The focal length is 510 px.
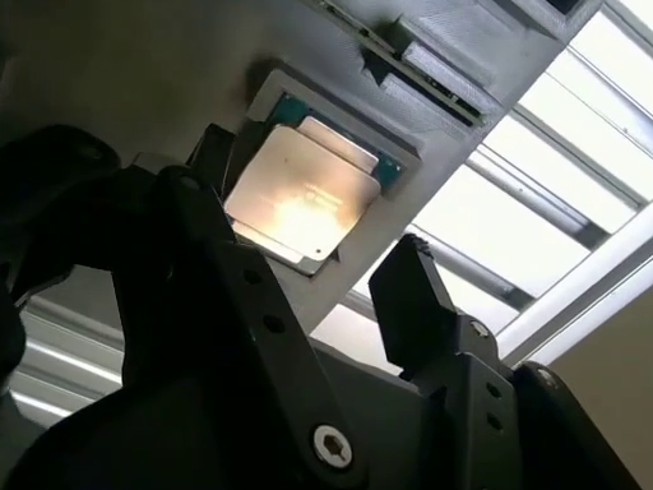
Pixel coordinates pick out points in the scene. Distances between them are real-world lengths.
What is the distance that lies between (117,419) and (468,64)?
14.2 centimetres

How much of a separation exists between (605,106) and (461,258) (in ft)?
0.25

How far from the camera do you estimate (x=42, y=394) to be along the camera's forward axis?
24.1cm

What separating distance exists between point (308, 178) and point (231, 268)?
82mm

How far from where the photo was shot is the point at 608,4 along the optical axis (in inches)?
6.31

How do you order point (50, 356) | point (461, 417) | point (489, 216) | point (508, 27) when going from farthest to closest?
point (50, 356) > point (489, 216) > point (508, 27) > point (461, 417)

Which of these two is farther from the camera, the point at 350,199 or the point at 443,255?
the point at 443,255

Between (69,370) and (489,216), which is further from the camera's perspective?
(69,370)

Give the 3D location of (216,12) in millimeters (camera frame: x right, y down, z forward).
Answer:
(-33, -69, 144)

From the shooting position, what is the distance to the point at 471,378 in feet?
0.31

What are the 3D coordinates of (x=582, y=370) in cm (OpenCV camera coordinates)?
(18.9, 9.3, 38.8)

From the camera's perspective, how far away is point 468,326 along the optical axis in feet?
0.40

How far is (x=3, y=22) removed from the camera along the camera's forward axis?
0.14 m

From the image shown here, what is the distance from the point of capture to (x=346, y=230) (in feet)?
0.57

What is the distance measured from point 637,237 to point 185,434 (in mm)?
209

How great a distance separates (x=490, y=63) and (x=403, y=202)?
0.05 metres

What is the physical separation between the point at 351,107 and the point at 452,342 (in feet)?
0.28

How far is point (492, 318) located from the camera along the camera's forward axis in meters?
0.23

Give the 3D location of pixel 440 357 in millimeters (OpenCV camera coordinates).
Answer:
(24, 24, 109)

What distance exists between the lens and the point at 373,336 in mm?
235

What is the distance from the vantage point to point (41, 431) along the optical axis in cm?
6.0

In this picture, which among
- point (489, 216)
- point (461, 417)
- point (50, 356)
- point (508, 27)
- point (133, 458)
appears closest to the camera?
point (133, 458)

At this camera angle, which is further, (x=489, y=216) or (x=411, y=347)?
(x=489, y=216)
